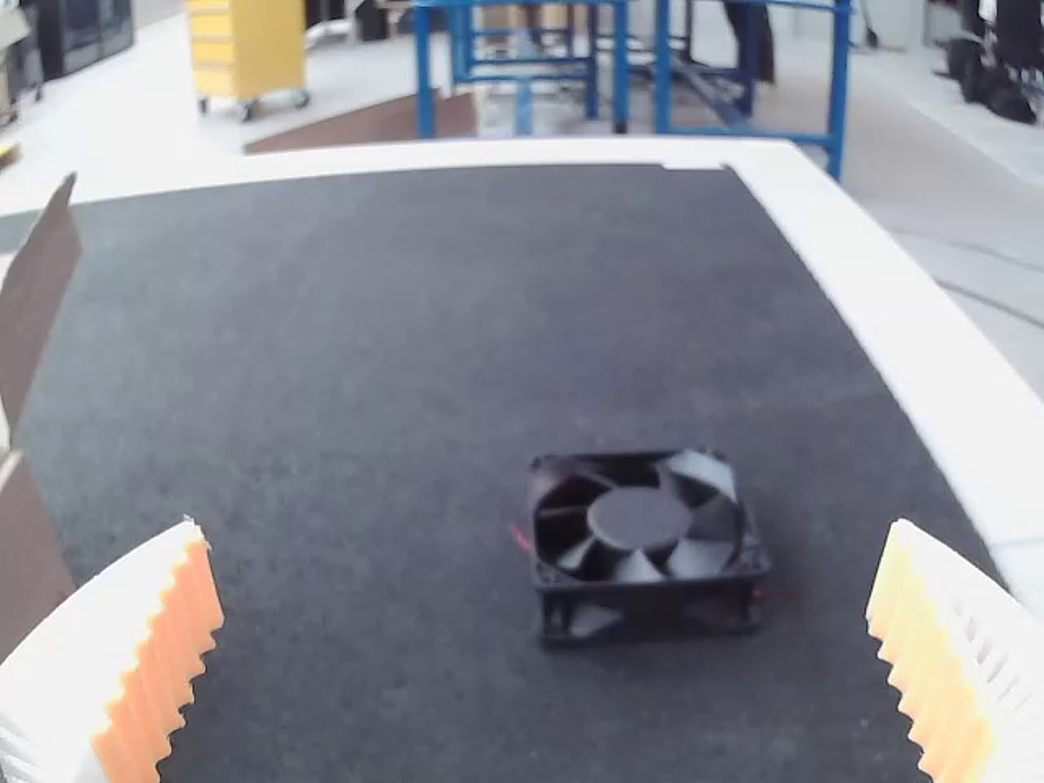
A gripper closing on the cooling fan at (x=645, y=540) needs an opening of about 9 cm.
